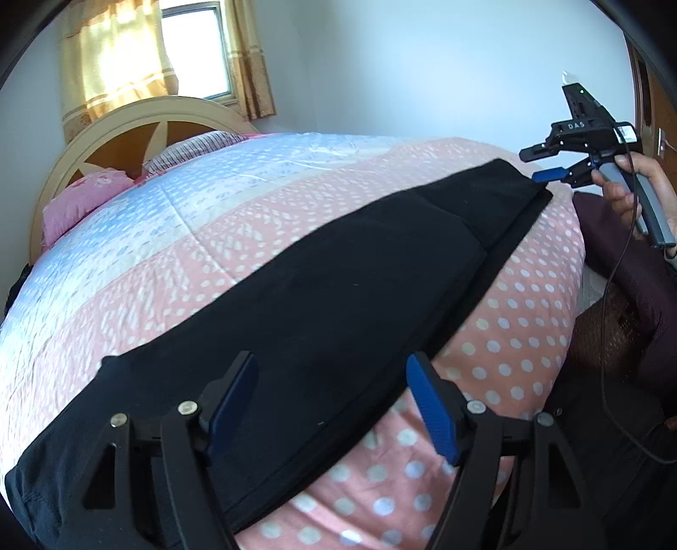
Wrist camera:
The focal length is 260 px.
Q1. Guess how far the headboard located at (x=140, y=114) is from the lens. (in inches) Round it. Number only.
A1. 40

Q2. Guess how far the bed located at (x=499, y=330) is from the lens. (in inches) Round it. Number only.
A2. 6

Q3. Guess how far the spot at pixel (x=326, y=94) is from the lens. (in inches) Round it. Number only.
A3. 68

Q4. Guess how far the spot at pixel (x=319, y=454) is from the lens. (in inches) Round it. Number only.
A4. 4

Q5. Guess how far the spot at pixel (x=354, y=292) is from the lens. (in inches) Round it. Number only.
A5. 7

